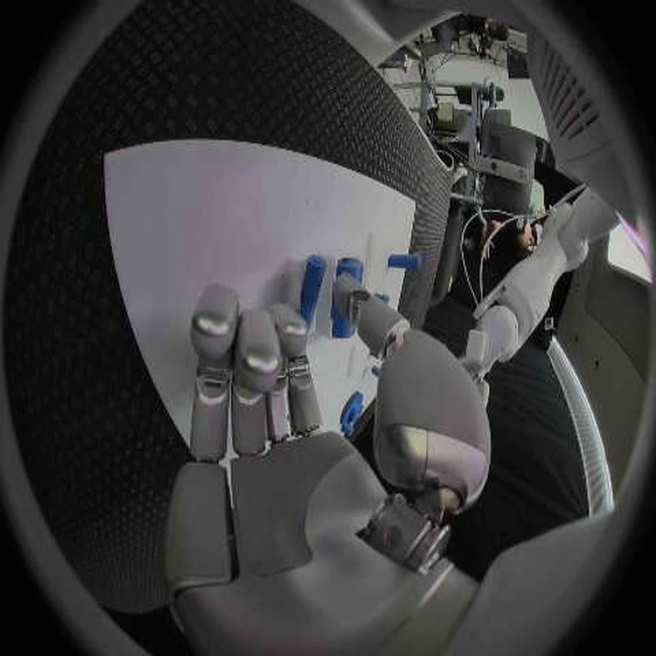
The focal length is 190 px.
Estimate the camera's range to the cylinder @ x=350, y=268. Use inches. 6.0
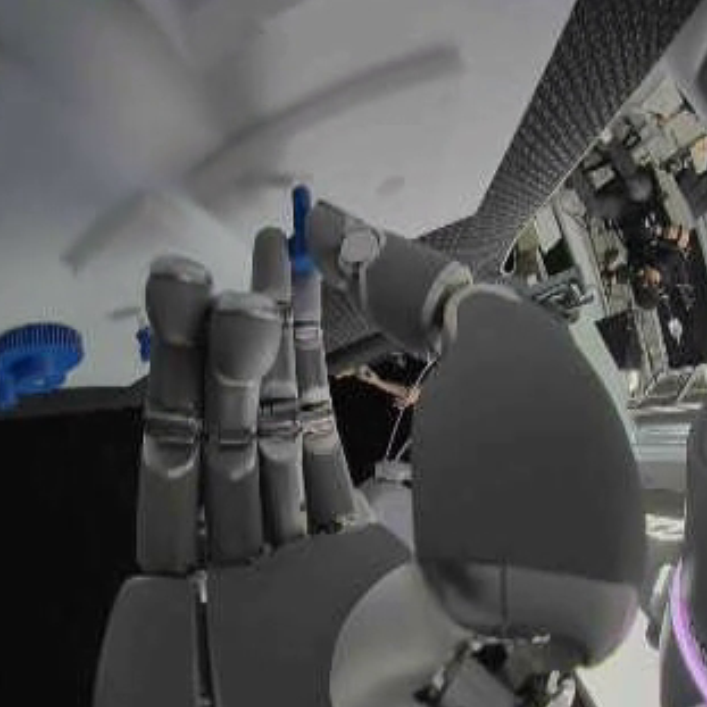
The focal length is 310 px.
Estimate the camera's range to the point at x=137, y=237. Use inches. 4.3
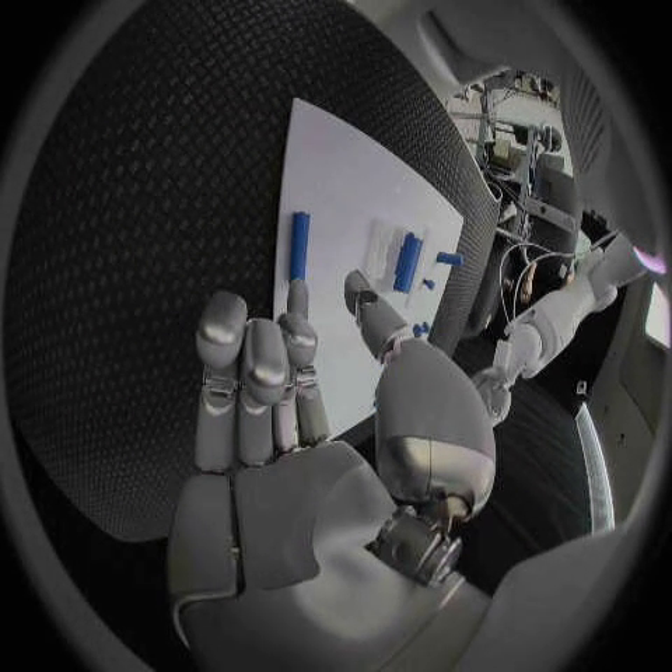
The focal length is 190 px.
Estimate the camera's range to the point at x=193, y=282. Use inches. 4.9
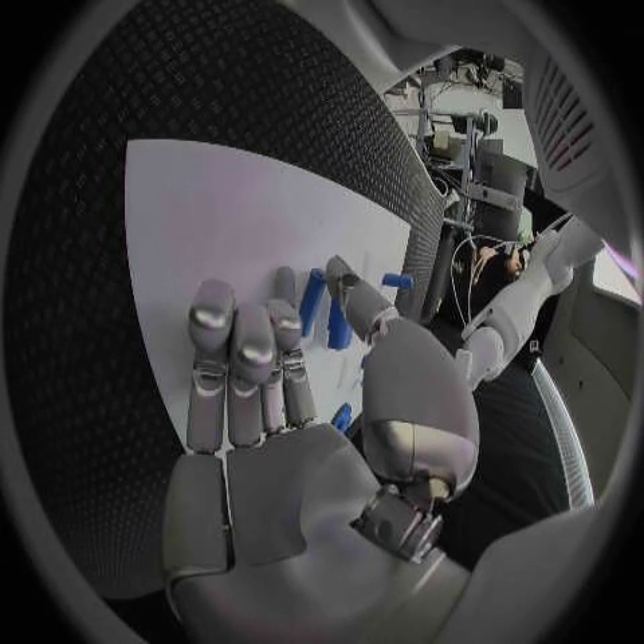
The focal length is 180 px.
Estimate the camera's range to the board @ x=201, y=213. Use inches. 3.4
